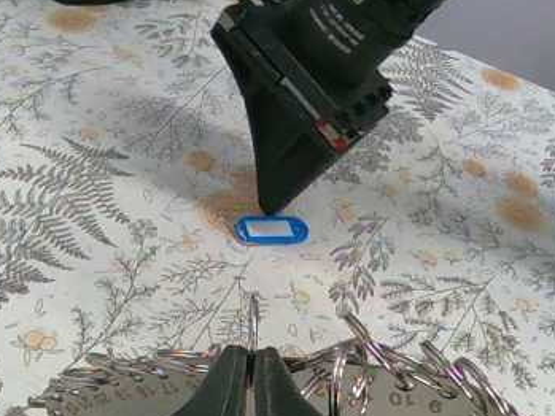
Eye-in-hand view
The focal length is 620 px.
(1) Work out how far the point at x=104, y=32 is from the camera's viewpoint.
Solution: Somewhere near 21.4 inches.
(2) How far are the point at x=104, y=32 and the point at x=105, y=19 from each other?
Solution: Approximately 0.9 inches.
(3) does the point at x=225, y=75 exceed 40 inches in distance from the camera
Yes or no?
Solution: No
